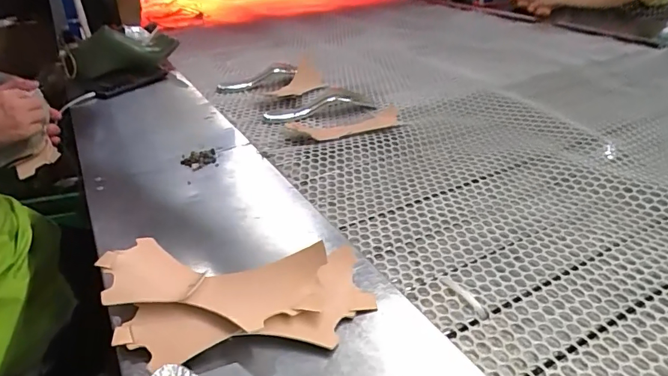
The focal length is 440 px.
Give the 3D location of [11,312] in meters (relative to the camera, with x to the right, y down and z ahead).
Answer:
(-0.475, 0.183, 0.654)

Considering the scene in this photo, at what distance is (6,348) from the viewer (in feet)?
2.18

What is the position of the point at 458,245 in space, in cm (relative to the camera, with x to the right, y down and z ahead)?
(14.7, 6.8, 52.5)

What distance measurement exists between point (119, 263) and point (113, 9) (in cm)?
121.9

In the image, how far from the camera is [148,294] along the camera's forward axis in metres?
0.41

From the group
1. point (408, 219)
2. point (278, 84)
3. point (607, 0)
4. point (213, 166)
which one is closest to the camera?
point (408, 219)

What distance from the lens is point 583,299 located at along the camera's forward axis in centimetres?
44.5

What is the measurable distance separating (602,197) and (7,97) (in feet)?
2.77

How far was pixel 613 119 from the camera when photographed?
0.81 meters

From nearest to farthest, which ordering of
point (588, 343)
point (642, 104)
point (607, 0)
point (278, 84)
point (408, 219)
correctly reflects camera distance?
point (588, 343)
point (408, 219)
point (642, 104)
point (278, 84)
point (607, 0)

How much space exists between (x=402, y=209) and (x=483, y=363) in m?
0.25

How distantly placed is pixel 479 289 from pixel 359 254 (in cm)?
13.1

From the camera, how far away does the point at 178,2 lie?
194.6 cm

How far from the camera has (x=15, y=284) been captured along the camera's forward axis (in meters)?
0.68

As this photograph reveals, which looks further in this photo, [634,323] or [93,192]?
[93,192]

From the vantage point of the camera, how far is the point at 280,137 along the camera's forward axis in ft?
2.62

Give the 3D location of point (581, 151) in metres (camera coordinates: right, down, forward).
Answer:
(0.395, -0.059, 0.709)

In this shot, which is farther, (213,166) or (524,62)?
(524,62)

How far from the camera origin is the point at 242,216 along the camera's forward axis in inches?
21.58

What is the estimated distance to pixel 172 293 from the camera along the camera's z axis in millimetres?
409

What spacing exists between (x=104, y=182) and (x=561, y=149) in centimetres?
70.1

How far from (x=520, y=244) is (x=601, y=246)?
0.09 m
